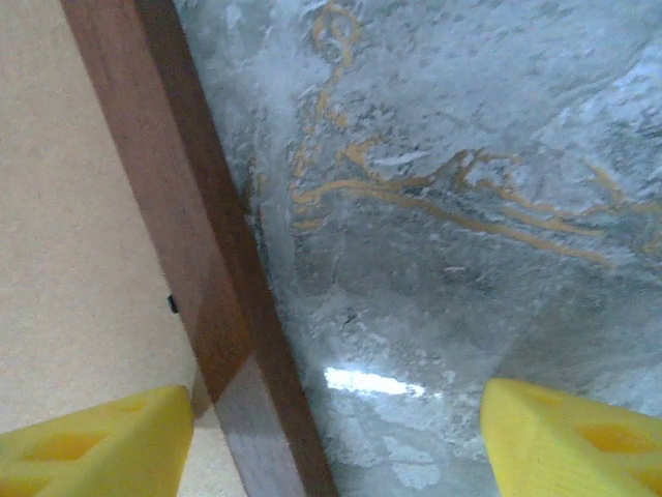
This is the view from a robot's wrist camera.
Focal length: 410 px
Could you check which is nearer to the camera, the spot at <46, 387> or the spot at <201, 75>?
=> the spot at <201, 75>
What's the depth of the spot at <414, 307> in this frame?
=> 9.1 cm
depth from camera for the spot at <117, 327>
=> 11.1 cm
Estimate how far the spot at <484, 303> lies from the spot at <414, 307> in the physical scene.
=> 1.5 cm
Looking at this photo, what's the depth of the spot at <594, 127>?
=> 7.4 cm
Camera-to-spot at <462, 419> range?
=> 9.5 cm
Give me the depth of the spot at <484, 303>.
=> 8.7 cm
